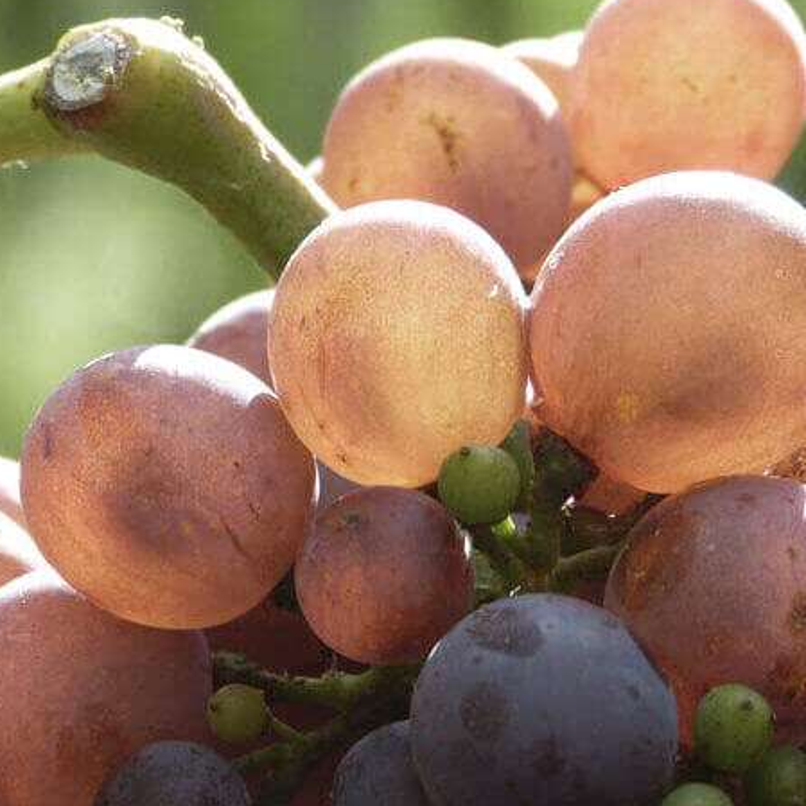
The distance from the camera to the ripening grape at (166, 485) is one hundred fifty-one millimetres.
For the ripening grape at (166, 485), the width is fifteen millimetres.
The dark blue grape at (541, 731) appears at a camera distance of one hundred thirty-three millimetres.
